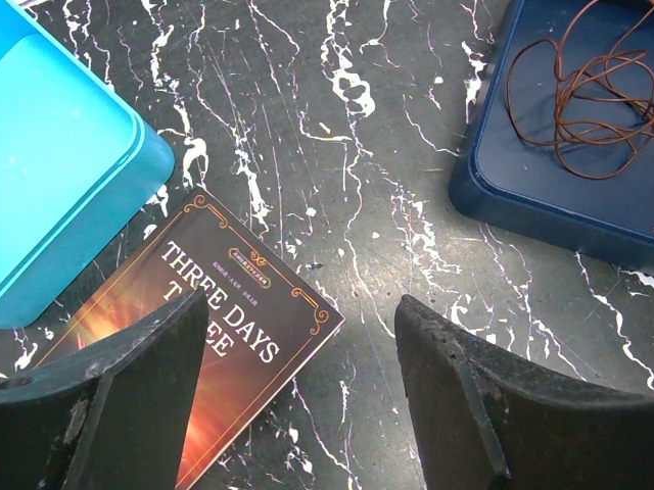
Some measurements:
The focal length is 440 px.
In the left-right direction, the light blue tray at pixel column 25, row 162 is displaced from the claw by 21.9 cm to the left.
The book at pixel column 275, row 322 is located 14.8 cm from the end effector's fingertips.
The axial distance from the jaws to the light blue tray at pixel column 25, row 162 is 19.2 cm.
Compared with the fingertips, the navy tray at pixel column 651, row 219 sits off to the side by 23.5 cm to the right.
Only counting the approach direction, the navy tray at pixel column 651, row 219 is forward of the fingertip plane by 12.0 cm.
